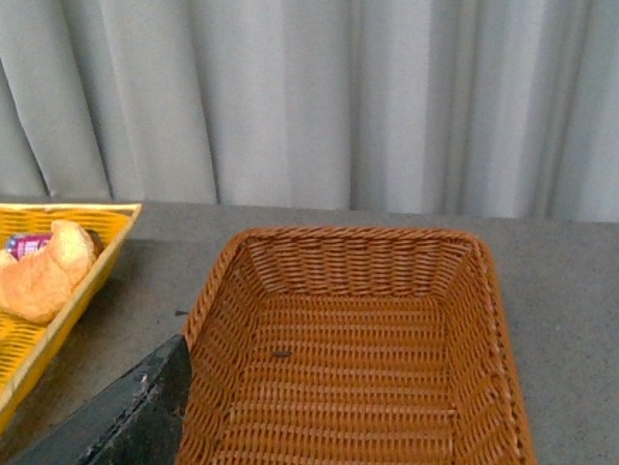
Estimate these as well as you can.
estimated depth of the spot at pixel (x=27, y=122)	69.6 cm.
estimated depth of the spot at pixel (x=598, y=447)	38.8 cm.
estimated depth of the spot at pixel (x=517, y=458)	31.5 cm.
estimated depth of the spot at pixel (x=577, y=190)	67.4 cm.
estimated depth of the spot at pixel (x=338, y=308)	52.5 cm.
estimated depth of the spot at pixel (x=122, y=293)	58.7 cm.
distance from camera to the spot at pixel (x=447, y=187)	70.9 cm.
